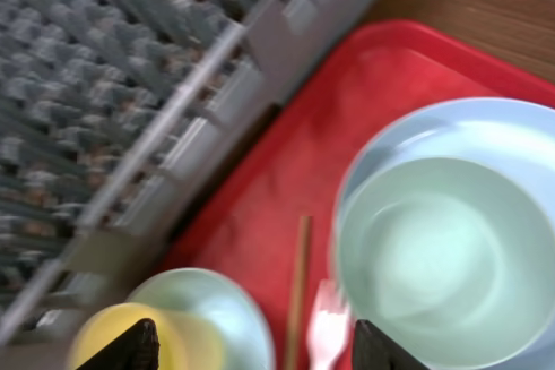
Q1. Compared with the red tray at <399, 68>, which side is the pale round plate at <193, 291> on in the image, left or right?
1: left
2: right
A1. 1

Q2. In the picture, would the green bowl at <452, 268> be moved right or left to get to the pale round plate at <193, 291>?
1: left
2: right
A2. 1

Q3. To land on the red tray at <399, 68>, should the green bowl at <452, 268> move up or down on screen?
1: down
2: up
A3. 2

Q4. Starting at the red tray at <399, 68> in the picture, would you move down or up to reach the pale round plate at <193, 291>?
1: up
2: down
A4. 2

